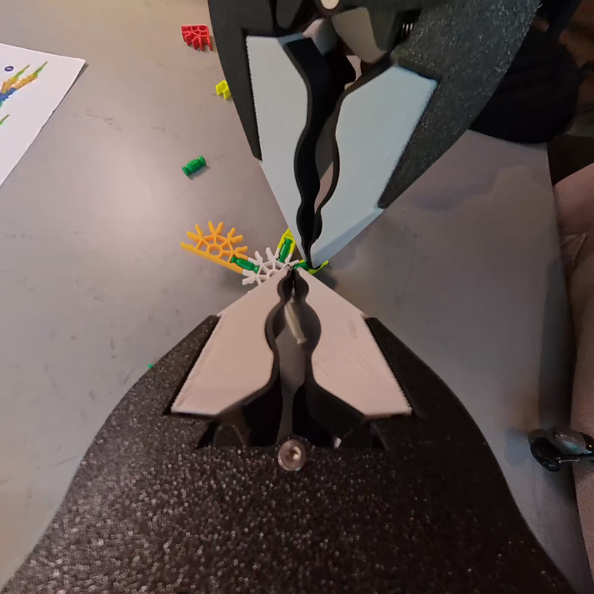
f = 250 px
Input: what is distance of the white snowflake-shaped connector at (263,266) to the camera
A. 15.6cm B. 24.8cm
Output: A.
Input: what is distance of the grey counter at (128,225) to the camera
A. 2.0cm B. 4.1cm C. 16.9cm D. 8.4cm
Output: C.
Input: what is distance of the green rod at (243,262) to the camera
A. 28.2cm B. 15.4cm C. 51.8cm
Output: B.
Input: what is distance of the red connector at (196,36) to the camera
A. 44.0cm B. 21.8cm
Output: B.
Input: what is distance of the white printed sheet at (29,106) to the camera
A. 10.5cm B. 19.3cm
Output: B.
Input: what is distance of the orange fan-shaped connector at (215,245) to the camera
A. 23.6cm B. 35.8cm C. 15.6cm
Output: C.
